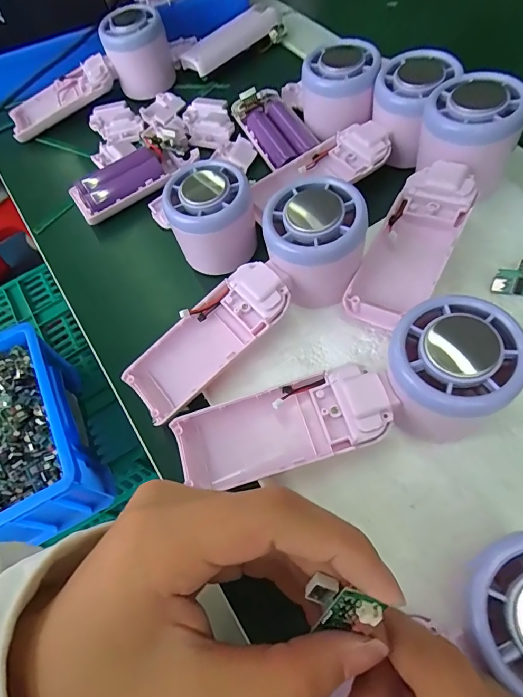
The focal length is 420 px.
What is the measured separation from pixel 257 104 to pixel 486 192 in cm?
19.4

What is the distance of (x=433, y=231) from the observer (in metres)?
0.256

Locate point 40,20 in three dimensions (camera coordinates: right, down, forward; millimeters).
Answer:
(-244, -361, 464)

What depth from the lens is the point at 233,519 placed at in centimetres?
12.2

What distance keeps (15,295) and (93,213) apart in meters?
0.537

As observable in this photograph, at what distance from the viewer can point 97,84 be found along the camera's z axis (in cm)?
37.5

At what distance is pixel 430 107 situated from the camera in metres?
0.261

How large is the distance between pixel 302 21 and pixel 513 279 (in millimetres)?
368

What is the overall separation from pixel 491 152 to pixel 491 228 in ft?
0.148

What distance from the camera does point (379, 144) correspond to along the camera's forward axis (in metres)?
0.295

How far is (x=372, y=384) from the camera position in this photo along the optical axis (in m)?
0.201

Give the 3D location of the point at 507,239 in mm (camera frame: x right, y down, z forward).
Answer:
(152, -67, 265)

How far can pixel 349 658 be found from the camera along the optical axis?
13.2 cm

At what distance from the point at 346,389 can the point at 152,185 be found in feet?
0.768

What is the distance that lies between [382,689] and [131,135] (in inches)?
16.26

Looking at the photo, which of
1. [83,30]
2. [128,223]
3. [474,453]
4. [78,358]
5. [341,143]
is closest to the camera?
[474,453]

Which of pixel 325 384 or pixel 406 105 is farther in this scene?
pixel 406 105

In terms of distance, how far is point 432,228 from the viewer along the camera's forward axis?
256mm

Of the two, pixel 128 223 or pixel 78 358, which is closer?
pixel 128 223

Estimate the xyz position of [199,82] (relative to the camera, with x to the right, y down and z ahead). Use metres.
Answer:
(-0.059, -0.253, 0.402)

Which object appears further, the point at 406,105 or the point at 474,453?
the point at 406,105

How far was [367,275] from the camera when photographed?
248mm

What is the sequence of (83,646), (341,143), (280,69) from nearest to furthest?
(83,646) < (341,143) < (280,69)
